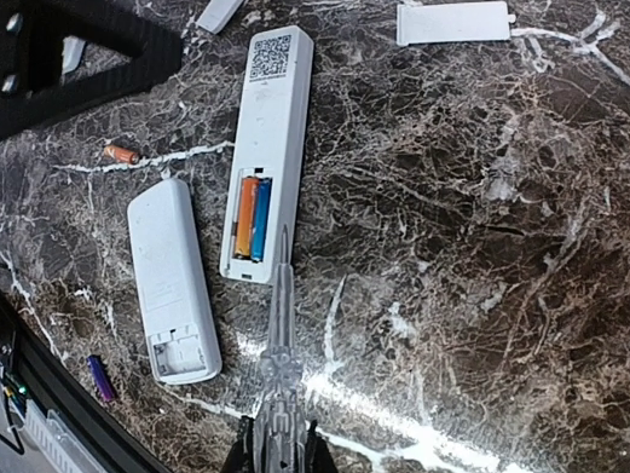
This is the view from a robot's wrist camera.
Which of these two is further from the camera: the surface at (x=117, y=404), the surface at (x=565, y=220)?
surface at (x=117, y=404)
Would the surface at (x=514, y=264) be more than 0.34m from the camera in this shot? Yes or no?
no
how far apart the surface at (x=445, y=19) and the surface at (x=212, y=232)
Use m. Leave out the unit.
0.189
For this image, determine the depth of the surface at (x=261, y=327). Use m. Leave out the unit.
0.233
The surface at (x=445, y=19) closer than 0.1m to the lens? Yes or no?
no
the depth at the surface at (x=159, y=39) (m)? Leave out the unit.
0.140
